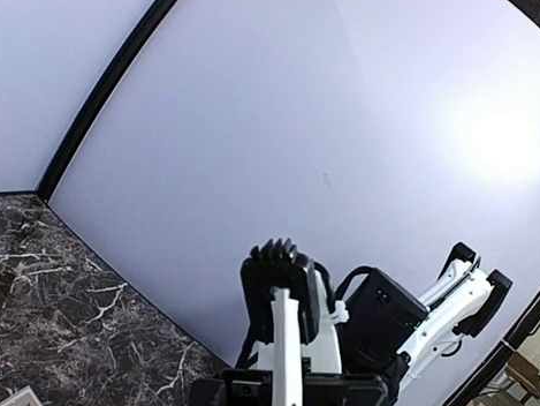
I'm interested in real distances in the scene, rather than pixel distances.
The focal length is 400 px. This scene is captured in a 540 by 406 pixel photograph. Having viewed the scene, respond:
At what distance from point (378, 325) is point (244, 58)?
0.63 meters

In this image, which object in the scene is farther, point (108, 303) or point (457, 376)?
point (457, 376)

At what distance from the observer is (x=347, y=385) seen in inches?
7.41

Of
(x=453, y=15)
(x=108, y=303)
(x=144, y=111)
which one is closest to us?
(x=108, y=303)

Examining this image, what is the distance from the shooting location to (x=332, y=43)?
727 millimetres

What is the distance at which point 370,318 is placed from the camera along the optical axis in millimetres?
272

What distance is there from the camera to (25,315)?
0.47m

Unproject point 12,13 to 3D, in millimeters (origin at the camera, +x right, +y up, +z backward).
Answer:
(-396, 292, -470)

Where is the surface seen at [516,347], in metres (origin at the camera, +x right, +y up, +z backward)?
(0.507, -0.295, -0.667)

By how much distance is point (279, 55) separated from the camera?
2.449ft

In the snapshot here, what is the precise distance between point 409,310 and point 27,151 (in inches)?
30.26

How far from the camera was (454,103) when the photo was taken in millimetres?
688

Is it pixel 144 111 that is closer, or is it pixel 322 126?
pixel 322 126

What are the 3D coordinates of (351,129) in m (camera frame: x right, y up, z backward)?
(0.153, 0.138, -0.727)

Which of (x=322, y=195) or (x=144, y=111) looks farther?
(x=144, y=111)

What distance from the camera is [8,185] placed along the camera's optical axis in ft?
2.32

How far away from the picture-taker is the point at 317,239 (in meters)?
0.75

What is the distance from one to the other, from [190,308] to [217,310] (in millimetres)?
58

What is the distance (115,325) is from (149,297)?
0.22 m

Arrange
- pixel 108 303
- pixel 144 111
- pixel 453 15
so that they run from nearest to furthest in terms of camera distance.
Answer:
pixel 108 303 → pixel 453 15 → pixel 144 111

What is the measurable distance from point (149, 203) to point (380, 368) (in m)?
0.64

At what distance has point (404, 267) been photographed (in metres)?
0.72

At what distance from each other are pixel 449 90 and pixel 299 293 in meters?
0.65
